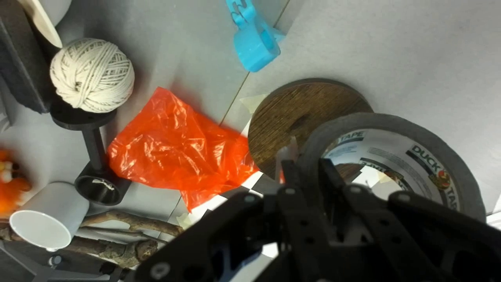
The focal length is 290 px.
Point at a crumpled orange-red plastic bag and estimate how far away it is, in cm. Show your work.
Location: (176, 145)
Opposite edges: (128, 124), (234, 188)
Size in the image = sqrt((234 - 128)^2 + (188 - 124)^2) = 124 px
Physical size ≈ 18.0 cm
Distance from the camera = focal length * physical size / size in the image = 290 * 18.0 / 124 = 42.1 cm
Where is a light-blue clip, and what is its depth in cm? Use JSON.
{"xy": [254, 45], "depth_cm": 21.5}
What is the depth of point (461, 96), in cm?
34.1
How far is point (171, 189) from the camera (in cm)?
47.1
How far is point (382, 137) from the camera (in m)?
0.189
